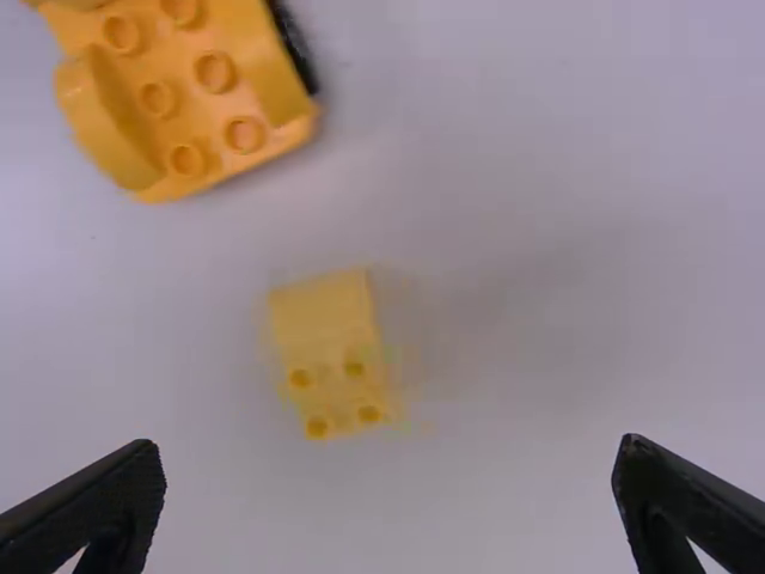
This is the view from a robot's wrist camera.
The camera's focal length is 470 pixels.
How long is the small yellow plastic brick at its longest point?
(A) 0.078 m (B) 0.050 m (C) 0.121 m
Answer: (B)
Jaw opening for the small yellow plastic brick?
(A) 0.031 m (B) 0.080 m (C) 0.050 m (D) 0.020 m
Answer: (A)
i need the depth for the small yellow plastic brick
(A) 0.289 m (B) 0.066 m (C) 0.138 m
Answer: (C)
